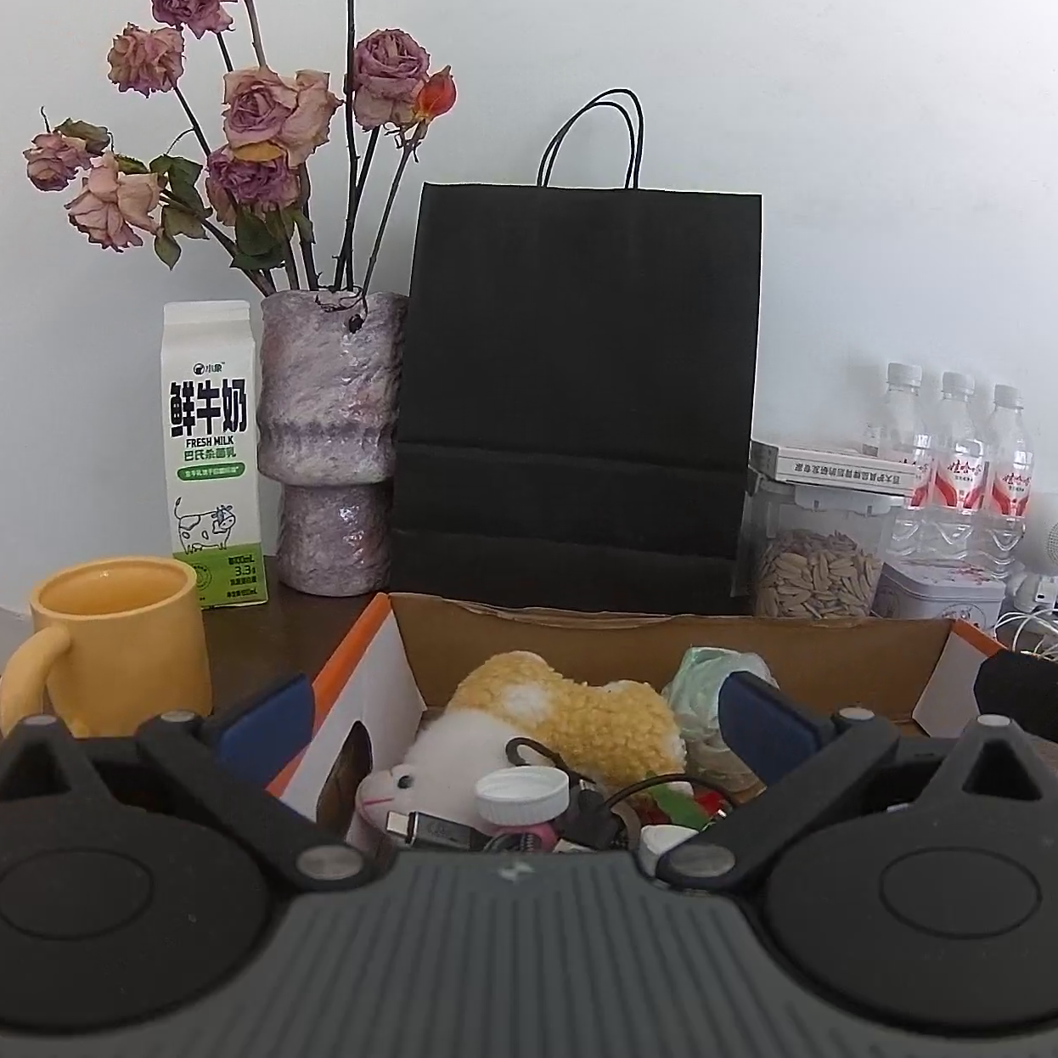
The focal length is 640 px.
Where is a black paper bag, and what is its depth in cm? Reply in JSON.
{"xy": [581, 396], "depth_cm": 43.8}
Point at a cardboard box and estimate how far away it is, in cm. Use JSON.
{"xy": [656, 643], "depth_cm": 30.6}
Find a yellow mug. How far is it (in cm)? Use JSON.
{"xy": [114, 643], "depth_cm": 24.4}
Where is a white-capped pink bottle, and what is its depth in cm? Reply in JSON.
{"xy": [521, 794], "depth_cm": 18.2}
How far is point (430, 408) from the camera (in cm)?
45.4
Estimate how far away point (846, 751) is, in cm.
7.9
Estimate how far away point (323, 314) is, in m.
0.431
